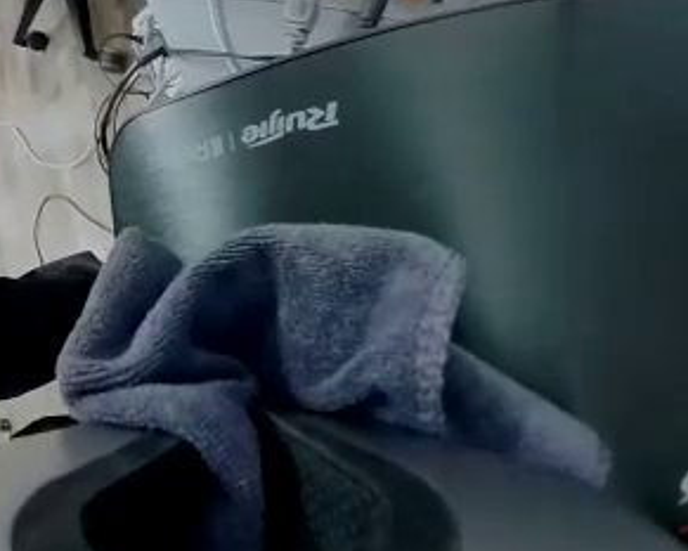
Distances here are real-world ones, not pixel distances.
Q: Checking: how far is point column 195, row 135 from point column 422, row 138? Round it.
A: around 7cm
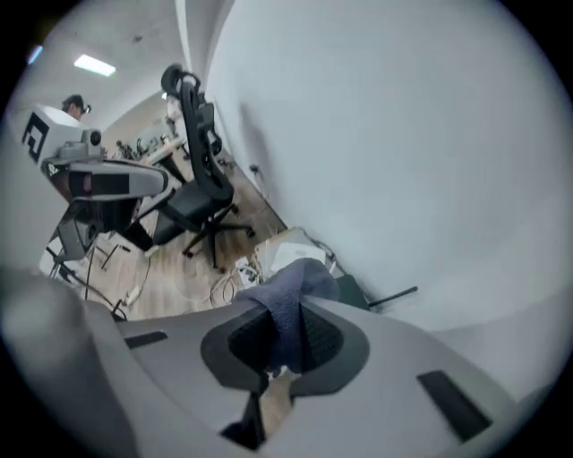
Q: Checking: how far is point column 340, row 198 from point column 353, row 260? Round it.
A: around 23cm
